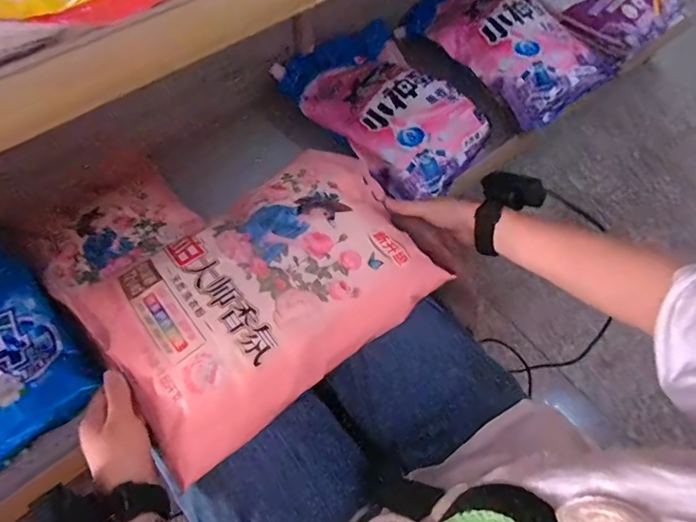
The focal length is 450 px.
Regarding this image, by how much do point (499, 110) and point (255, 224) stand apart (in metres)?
0.62

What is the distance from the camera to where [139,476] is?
1.183ft

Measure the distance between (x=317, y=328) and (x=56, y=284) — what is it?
18.14 inches

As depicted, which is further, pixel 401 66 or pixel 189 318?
pixel 401 66

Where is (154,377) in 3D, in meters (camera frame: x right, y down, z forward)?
(-0.171, 0.103, 0.401)

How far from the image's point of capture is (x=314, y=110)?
87.2 centimetres

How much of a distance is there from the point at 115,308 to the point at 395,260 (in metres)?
0.28

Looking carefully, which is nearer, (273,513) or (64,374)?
(273,513)

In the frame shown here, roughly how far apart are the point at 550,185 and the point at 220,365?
0.75 metres

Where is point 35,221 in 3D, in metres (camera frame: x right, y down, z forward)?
(-0.474, -0.059, 0.689)

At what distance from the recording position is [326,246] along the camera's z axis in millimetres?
467

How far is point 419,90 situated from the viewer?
2.832 ft

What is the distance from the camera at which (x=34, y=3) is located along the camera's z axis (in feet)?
0.90

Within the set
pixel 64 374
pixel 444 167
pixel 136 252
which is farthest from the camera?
pixel 444 167

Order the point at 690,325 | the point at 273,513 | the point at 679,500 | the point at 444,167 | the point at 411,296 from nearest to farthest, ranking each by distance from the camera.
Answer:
the point at 679,500 < the point at 690,325 < the point at 273,513 < the point at 411,296 < the point at 444,167

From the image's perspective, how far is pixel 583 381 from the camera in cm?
83.8

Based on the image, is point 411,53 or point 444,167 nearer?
point 444,167

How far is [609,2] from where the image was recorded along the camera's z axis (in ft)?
3.44

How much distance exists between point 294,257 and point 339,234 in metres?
0.06

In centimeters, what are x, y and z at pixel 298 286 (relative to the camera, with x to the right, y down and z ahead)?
(-4.8, 2.5, 44.1)

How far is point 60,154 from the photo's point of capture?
0.72 meters

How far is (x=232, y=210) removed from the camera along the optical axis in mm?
512

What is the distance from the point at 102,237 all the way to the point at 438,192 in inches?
21.78
